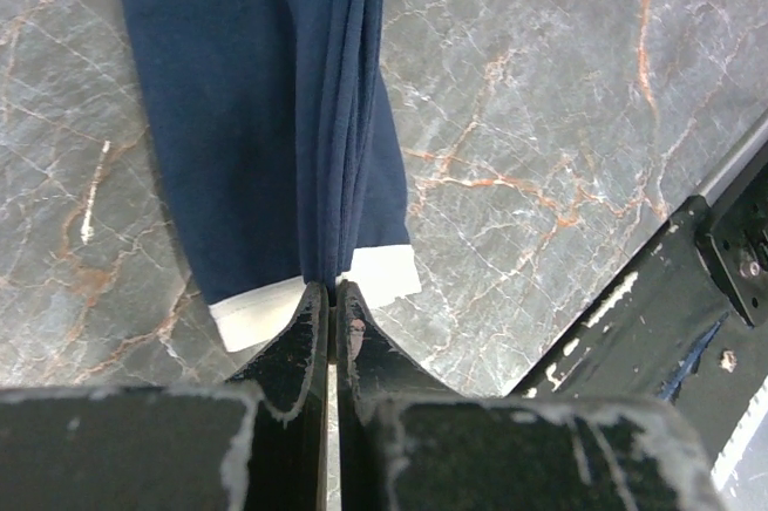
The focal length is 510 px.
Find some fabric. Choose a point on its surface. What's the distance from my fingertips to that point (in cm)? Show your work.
Where the fingertips would meet: pixel (334, 294), depth ≈ 14.9 cm
Fabric: pixel (255, 19), depth ≈ 18.5 cm
Ahead = object depth − fingertip depth = 18.5 − 14.9 = 3.6 cm
Right of the fingertips ≈ -3.0 cm
Down from the fingertips ≈ -9.6 cm
Straight-line distance = √(ahead² + right² + down²) = √(3.6² + (-3.0)² + (-9.6)²) = 10.7 cm
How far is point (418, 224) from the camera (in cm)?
21.0
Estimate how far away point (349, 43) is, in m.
0.155
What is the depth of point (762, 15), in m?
0.344
